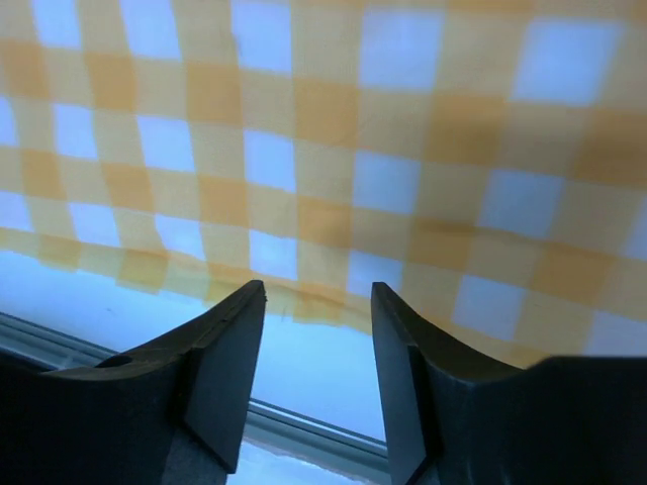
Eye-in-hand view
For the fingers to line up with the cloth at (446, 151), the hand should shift 5.0 centimetres to the right.
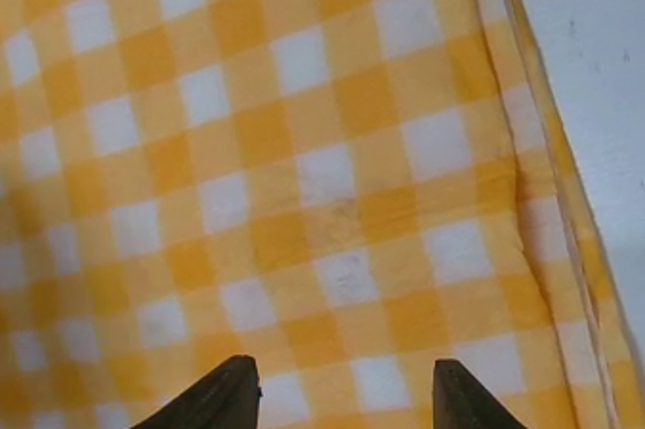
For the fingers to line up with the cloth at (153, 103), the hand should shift 9.8 centimetres to the left.
